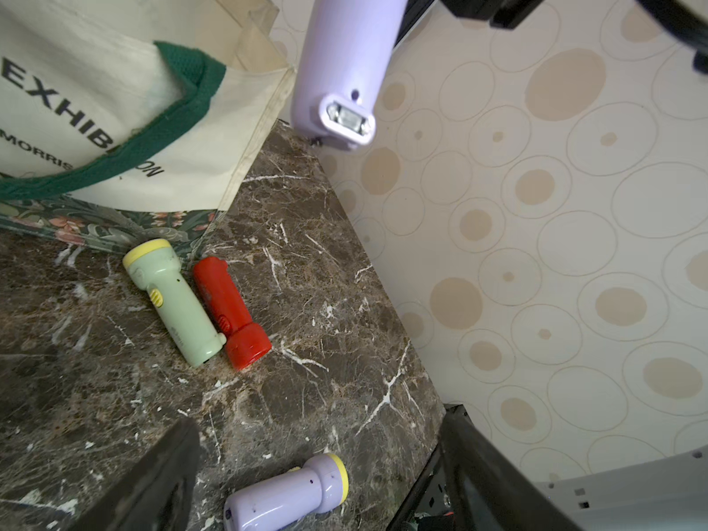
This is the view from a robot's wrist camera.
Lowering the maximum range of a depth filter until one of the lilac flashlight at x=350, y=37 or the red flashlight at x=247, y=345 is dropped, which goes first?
the red flashlight

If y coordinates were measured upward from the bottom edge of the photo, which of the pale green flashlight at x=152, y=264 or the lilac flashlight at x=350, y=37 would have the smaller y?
the pale green flashlight

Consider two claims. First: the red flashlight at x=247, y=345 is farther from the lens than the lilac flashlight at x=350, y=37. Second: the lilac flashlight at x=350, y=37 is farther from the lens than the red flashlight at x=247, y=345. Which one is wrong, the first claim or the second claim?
the second claim

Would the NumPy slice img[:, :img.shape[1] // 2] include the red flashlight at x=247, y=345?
yes

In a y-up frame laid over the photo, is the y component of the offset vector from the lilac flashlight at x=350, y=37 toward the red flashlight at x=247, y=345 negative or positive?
negative

